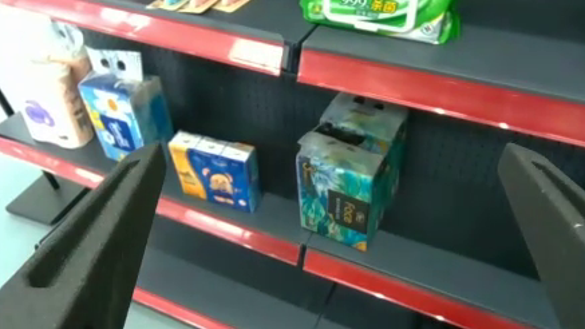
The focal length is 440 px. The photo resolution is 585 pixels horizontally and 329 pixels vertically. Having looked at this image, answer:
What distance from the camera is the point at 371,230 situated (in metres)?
0.77

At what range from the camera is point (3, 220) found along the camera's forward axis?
1.42 metres

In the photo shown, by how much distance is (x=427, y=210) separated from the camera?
86.0cm

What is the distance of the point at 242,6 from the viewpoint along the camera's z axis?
617 millimetres

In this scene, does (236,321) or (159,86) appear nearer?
(159,86)

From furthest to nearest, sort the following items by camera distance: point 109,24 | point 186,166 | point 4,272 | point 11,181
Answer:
point 11,181 > point 4,272 > point 186,166 > point 109,24

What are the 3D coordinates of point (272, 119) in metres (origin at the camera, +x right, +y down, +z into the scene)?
(-0.044, -0.098, 0.984)

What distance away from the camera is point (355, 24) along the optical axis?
552 millimetres

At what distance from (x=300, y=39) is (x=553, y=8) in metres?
0.36

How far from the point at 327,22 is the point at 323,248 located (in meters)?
0.41

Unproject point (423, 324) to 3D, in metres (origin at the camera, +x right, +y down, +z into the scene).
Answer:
(0.319, 0.390, 1.055)

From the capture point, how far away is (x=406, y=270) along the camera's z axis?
76.2cm

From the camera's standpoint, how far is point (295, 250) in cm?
80.7

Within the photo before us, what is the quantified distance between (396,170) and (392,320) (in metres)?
0.45

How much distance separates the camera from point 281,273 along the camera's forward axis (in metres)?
1.16

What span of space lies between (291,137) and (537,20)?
53.9cm

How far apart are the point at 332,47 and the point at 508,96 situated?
204mm

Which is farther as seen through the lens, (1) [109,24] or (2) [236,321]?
(2) [236,321]

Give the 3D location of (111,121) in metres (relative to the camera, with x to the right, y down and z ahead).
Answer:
(-0.354, -0.085, 0.873)

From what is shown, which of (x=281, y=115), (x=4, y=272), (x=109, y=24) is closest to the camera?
(x=109, y=24)

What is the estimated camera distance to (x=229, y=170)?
2.609 ft

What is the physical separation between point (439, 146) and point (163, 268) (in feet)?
2.49

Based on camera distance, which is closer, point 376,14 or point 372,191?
point 376,14
